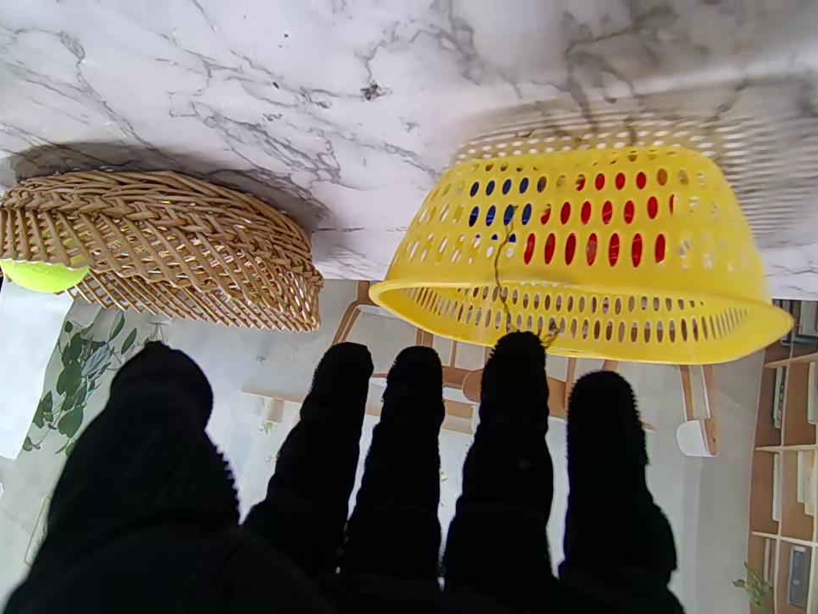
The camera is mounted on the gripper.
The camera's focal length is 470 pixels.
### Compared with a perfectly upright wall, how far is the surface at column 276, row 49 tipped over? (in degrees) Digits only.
90

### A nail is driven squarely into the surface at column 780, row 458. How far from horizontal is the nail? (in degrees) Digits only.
2

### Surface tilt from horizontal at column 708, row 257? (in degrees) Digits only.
70

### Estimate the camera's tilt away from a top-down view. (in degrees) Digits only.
79

